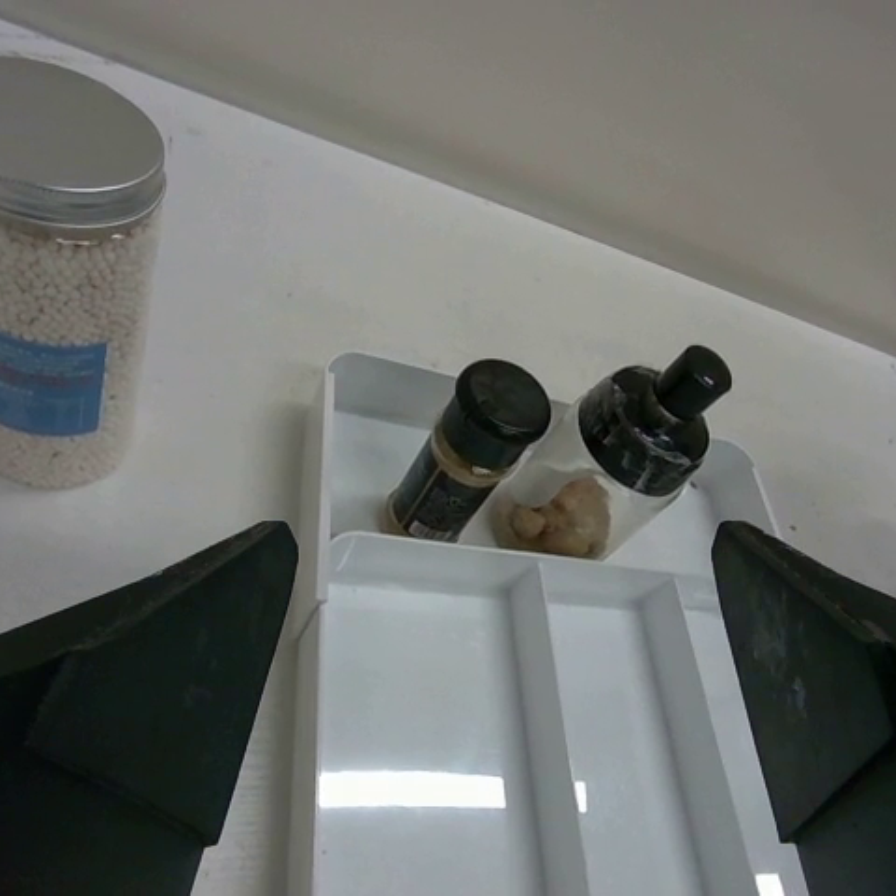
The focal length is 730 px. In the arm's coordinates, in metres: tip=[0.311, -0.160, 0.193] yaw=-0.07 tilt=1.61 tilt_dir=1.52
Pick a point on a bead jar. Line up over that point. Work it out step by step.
Bead jar: at (49, 262)
Going straight down, the gripper lands at: (305, 768)
Gap right in the picture: about -0.120 m
Gap up in the picture: about 0.093 m
Picture right, in the arm's axes = (cos(yaw), sin(yaw)) = (cos(-0.07), sin(-0.07)) = (0.998, -0.070)
Picture up, in the arm's axes = (-sin(yaw), cos(yaw)) = (0.070, 0.998)
Move = gap right * picture right + gap up * picture up = -0.120 * (0.998, -0.070) + 0.093 * (0.070, 0.998) = (-0.113, 0.101) m
Goal = tip + move = (0.311, -0.160) + (-0.113, 0.101) = (0.198, -0.059) m
Distance to move = sqrt((-0.113)^2 + 0.101^2) = 0.152 m
Lined up already (within 0.02 m)? 0.152 >= 0.02, so no
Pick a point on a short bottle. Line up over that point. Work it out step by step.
Short bottle: at (469, 448)
Going straight down, the gripper lands at: (305, 768)
Gap right in the picture: about 0.027 m
Gap up in the picture: about 0.108 m
Picture right, in the arm's axes = (cos(yaw), sin(yaw)) = (cos(-0.07), sin(-0.07)) = (0.998, -0.070)
Picture up, in the arm's axes = (-sin(yaw), cos(yaw)) = (0.070, 0.998)
Move = gap right * picture right + gap up * picture up = 0.027 * (0.998, -0.070) + 0.108 * (0.070, 0.998) = (0.035, 0.106) m
Goal = tip + move = (0.311, -0.160) + (0.035, 0.106) = (0.346, -0.054) m
Distance to move = sqrt(0.035^2 + 0.106^2) = 0.112 m
Lined up already (within 0.02 m)? 0.112 >= 0.02, so no
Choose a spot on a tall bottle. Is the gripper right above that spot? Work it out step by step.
Tall bottle: at (641, 439)
Going straight down, the gripper lands at: (305, 768)
Gap right in the picture: about 0.095 m
Gap up in the picture: about 0.124 m
Picture right, in the arm's axes = (cos(yaw), sin(yaw)) = (cos(-0.07), sin(-0.07)) = (0.998, -0.070)
Picture up, in the arm's axes = (-sin(yaw), cos(yaw)) = (0.070, 0.998)
Move = gap right * picture right + gap up * picture up = 0.095 * (0.998, -0.070) + 0.124 * (0.070, 0.998) = (0.103, 0.117) m
Goal = tip + move = (0.311, -0.160) + (0.103, 0.117) = (0.414, -0.043) m
Distance to move = sqrt(0.103^2 + 0.117^2) = 0.156 m
Lined up (within 0.02 m)? 0.156 >= 0.02, so no
